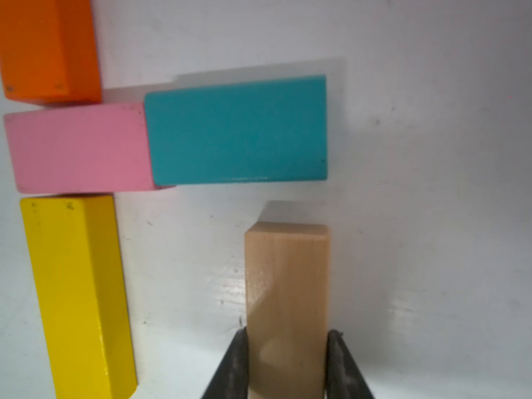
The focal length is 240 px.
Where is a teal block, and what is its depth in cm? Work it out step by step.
Pixel: (238, 132)
Edge pixels: (148, 134), (326, 127)
Size in the image = √((326 - 148)² + (134 - 127)²) = 178 px
Physical size ≈ 5.8 cm
Depth = focal length · physical size / size in the image = 240 · 5.8 / 178 = 7.8 cm
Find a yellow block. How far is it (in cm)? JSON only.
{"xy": [70, 225], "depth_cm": 9.3}
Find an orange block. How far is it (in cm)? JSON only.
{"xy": [41, 23], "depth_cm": 8.0}
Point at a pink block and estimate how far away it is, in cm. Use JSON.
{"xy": [77, 149], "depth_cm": 8.5}
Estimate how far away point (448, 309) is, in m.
0.089
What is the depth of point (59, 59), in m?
0.081
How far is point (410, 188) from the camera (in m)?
0.083
